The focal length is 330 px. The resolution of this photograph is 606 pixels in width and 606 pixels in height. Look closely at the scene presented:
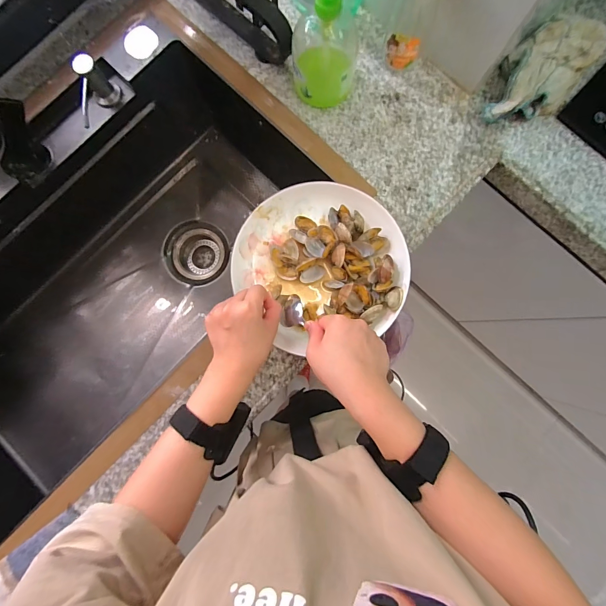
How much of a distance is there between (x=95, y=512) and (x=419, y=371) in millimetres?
1287

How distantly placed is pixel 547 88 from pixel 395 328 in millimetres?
658

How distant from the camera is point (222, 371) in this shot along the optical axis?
35.7 centimetres

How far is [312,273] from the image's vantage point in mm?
440

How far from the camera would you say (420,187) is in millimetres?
458

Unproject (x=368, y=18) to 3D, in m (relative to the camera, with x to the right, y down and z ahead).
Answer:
(0.099, -0.425, 0.472)

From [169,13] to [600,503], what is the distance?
1727 millimetres

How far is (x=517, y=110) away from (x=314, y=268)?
1.177 ft

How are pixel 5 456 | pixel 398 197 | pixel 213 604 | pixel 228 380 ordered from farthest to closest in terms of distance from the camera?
1. pixel 5 456
2. pixel 398 197
3. pixel 228 380
4. pixel 213 604

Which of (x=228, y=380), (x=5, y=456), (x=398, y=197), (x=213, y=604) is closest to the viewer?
(x=213, y=604)

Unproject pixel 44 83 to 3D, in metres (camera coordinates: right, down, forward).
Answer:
(-0.384, -0.328, 0.472)

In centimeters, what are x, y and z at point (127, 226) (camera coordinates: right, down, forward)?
(-35.5, -15.6, 65.6)

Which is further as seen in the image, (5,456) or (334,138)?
(5,456)

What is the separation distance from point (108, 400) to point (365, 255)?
0.56 m

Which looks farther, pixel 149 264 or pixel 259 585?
pixel 149 264

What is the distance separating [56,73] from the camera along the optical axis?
0.48 metres

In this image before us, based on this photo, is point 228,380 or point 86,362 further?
point 86,362

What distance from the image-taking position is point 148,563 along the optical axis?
0.28 metres

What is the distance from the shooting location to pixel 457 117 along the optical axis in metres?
0.46

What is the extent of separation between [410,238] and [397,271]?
0.07 m

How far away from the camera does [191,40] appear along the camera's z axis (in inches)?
18.54

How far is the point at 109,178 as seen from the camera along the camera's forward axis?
59.6 cm

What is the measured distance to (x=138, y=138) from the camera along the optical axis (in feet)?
1.88
